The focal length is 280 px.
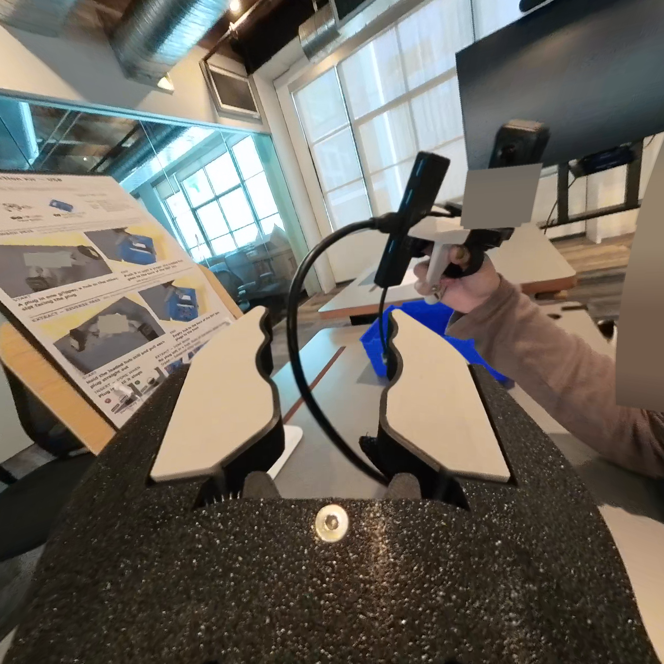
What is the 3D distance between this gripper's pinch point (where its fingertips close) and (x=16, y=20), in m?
3.299

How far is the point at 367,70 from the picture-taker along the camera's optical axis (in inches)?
137.56

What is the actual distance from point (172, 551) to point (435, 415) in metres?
0.062

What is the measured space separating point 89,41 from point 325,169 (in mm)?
2746

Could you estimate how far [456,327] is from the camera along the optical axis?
0.358m

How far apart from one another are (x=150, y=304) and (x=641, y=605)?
0.661 m

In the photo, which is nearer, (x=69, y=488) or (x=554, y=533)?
(x=554, y=533)

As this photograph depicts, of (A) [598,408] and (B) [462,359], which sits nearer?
(B) [462,359]

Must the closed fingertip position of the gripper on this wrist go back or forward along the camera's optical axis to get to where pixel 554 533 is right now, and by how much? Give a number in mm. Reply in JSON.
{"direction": "back", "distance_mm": 92}

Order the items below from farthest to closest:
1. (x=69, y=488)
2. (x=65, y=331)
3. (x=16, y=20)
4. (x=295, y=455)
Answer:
(x=16, y=20) > (x=69, y=488) > (x=295, y=455) > (x=65, y=331)

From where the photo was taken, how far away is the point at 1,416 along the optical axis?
2561 mm

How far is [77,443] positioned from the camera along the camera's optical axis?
4.354 feet

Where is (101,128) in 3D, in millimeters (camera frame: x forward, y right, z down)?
(3825, -3160, -2799)

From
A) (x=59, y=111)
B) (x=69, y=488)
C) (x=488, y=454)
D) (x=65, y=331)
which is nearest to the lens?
(x=488, y=454)

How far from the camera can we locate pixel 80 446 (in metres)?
1.343

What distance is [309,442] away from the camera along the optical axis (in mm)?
530

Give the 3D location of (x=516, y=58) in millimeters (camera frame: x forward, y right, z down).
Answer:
(1947, 1292, -1910)

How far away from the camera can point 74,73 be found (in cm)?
209.4

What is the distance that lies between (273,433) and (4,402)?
397.4 cm

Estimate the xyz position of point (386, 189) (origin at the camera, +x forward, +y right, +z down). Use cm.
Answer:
(402.9, 78.3, -205.8)

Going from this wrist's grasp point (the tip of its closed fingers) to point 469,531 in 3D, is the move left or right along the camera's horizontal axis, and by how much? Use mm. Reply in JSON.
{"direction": "right", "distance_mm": 24}

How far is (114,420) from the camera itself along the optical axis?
36.8 cm

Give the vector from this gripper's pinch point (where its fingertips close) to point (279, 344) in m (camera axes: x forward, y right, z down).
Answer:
(2.984, -0.591, 0.152)

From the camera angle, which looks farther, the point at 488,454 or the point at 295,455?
the point at 295,455

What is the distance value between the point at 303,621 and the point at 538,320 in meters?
0.372

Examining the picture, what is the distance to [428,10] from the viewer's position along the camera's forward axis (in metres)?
3.022

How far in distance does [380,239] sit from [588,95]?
101.76 inches
